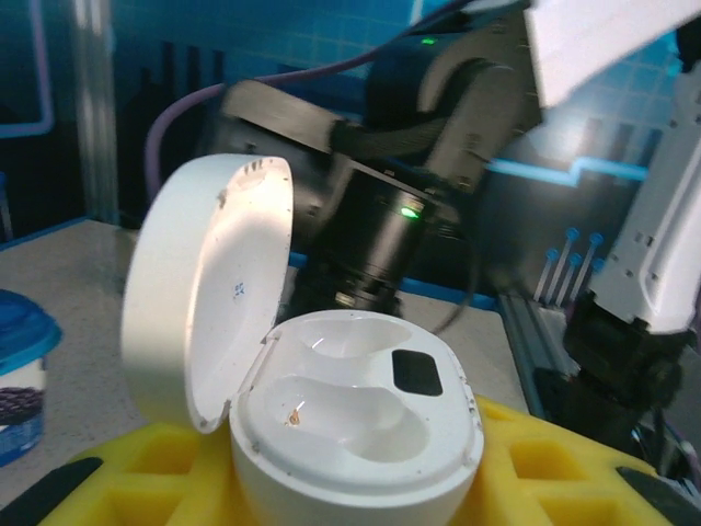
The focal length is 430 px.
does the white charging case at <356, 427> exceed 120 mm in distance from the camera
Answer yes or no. no
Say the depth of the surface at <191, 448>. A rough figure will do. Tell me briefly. 68 mm or so.
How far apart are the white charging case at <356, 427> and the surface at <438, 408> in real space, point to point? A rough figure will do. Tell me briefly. 13 mm or so.
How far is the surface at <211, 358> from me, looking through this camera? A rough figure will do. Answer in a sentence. Its depth is about 69 mm.
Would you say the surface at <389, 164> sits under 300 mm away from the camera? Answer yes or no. yes
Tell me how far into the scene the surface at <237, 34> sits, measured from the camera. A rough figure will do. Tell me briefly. 648 mm from the camera.
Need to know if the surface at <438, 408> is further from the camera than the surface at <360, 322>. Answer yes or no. no
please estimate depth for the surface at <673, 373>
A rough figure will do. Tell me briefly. Close to 344 mm.
